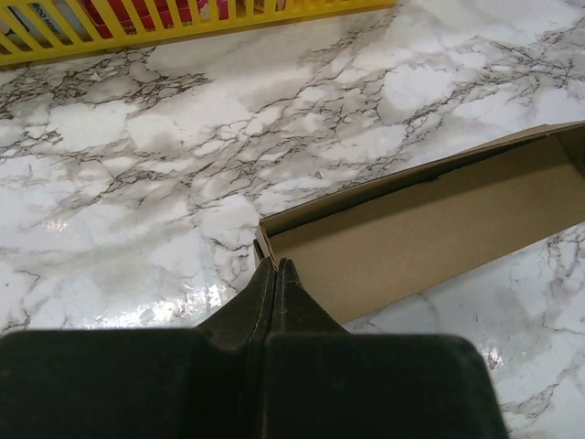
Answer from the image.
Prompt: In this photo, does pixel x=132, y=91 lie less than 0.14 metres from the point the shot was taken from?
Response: Nope

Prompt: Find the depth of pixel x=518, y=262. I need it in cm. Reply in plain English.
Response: The camera sees pixel x=518, y=262 at a depth of 27.1 centimetres.

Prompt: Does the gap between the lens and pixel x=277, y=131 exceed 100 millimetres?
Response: Yep

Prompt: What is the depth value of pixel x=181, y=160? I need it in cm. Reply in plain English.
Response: The camera sees pixel x=181, y=160 at a depth of 27.1 centimetres.

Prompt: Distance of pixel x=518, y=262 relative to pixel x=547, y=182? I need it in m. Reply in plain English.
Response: A straight line from pixel x=547, y=182 to pixel x=518, y=262 would be 0.102 metres long.

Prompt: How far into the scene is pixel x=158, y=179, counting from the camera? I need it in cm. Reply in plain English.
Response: The distance between the lens and pixel x=158, y=179 is 26.5 centimetres.

